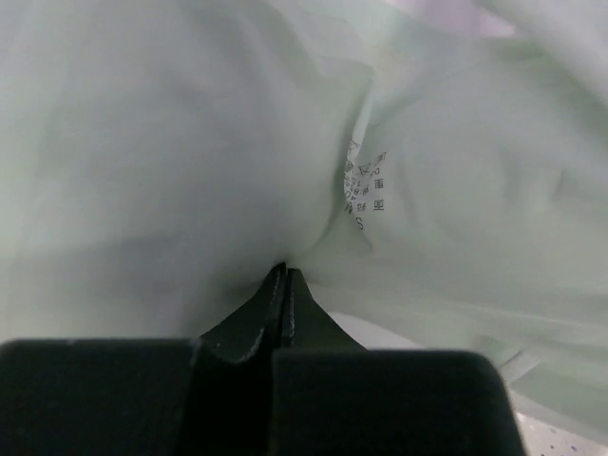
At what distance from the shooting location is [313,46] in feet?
0.476

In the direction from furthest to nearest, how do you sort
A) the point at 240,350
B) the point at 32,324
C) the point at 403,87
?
the point at 403,87 > the point at 32,324 > the point at 240,350

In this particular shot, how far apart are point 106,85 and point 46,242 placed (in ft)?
0.187

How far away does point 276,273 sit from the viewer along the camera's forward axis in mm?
136

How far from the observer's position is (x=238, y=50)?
135 millimetres

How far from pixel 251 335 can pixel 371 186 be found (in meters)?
0.108

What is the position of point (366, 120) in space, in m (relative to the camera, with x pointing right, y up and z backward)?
(0.029, 0.049, -0.167)

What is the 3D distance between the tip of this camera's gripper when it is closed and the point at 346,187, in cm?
5.0

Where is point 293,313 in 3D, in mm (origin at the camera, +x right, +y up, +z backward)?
(-2, -21, -96)

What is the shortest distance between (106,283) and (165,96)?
0.238 feet

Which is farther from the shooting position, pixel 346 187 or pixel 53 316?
pixel 346 187

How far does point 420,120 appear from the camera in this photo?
0.562 ft

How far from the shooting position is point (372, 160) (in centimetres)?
17.0

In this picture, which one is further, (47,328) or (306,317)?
(47,328)

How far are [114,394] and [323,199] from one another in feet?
0.463

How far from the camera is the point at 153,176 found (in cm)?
13.7

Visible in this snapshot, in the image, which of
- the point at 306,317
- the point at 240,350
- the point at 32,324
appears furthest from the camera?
the point at 32,324

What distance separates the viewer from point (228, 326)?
8.7 cm

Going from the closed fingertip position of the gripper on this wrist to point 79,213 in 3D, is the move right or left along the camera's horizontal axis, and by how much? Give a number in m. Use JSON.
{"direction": "left", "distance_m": 0.072}

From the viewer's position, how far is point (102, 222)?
0.132 m

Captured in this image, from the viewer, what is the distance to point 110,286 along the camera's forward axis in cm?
13.9

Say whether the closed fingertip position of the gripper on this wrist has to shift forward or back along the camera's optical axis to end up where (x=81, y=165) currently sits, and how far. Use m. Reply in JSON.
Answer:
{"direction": "back", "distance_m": 0.022}

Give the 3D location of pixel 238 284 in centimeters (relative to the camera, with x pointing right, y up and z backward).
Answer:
(-2.8, -2.4, -16.3)

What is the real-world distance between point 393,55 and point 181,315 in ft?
0.474

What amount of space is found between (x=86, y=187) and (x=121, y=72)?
0.041 metres

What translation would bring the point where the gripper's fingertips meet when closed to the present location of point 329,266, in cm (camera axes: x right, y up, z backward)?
(1.9, 0.1, -2.8)

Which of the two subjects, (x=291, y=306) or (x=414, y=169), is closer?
(x=291, y=306)
